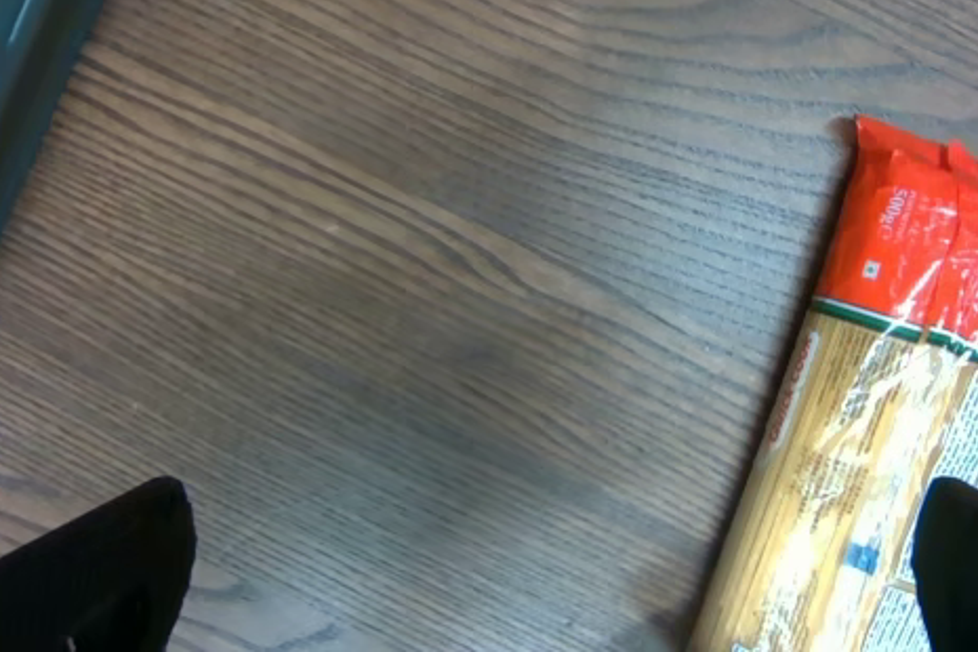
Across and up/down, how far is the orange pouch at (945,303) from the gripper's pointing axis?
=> 13.2 cm right, then 3.3 cm down.
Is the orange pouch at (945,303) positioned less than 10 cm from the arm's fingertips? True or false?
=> False.
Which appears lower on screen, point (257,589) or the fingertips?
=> Point (257,589).
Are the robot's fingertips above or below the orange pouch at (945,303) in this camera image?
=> Below.
